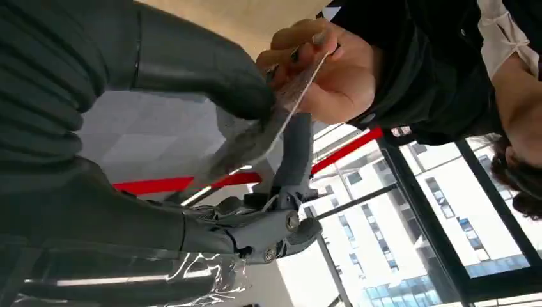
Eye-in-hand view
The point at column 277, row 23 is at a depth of 1.8 ft.
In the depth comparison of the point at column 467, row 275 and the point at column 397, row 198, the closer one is the point at column 467, row 275.
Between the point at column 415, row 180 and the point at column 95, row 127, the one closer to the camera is the point at column 95, row 127.
